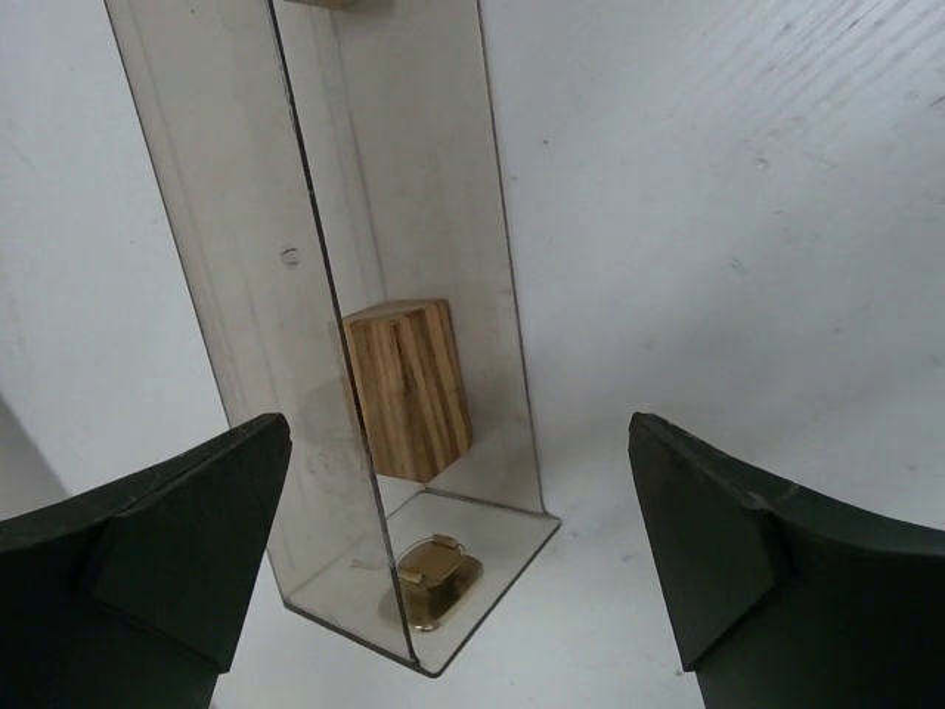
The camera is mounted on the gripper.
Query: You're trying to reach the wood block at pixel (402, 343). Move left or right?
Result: Left
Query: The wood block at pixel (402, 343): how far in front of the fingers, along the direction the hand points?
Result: 44 millimeters
